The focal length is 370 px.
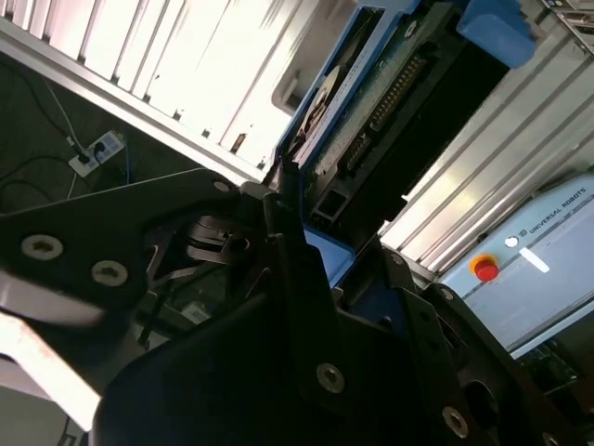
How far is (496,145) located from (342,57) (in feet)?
1.193

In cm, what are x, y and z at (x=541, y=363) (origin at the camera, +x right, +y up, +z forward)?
(122.0, -70.5, 180.3)

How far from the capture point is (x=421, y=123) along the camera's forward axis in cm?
10.9

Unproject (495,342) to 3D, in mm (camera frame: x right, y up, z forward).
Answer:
(58, -35, 106)

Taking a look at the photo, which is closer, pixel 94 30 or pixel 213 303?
pixel 94 30

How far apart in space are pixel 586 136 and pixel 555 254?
160 mm

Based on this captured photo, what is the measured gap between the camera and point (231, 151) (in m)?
0.479

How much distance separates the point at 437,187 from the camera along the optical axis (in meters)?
0.496

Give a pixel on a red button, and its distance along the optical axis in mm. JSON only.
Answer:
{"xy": [483, 269], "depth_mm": 501}

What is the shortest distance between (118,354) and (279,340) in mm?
30

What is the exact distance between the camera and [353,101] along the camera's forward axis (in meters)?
0.135

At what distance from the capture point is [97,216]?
78 mm

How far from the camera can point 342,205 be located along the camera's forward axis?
0.410 ft

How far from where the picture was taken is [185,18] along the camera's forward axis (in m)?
0.397

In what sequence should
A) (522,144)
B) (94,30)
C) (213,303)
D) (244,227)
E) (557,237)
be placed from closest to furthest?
(244,227) < (94,30) < (522,144) < (557,237) < (213,303)

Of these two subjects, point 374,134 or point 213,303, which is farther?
point 213,303

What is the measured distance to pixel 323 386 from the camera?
0.205 ft

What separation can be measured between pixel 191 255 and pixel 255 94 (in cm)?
37.3
